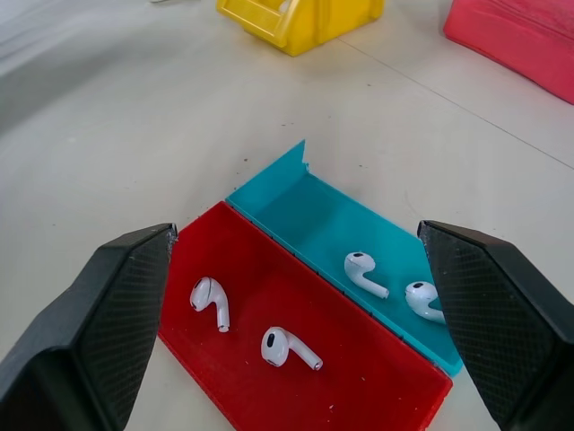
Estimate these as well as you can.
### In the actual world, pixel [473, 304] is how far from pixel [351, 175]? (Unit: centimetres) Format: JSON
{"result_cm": 20.7}

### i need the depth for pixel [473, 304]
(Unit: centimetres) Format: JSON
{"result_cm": 7.7}

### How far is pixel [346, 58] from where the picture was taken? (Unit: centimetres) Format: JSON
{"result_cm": 39.2}

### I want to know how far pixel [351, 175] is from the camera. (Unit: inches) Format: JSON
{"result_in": 10.9}

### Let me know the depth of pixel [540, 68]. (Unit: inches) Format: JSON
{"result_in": 13.3}

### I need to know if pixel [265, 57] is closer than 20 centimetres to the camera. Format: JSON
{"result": false}

